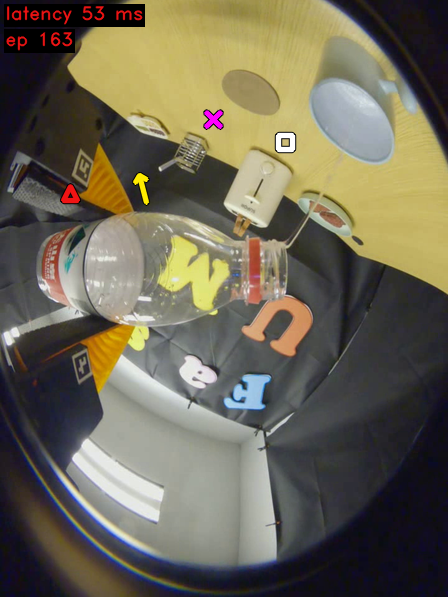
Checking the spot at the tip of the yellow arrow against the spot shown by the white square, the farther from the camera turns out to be the spot at the tip of the yellow arrow.
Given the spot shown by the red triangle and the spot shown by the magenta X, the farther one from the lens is the spot shown by the magenta X.
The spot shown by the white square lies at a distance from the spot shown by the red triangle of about 387 millimetres.
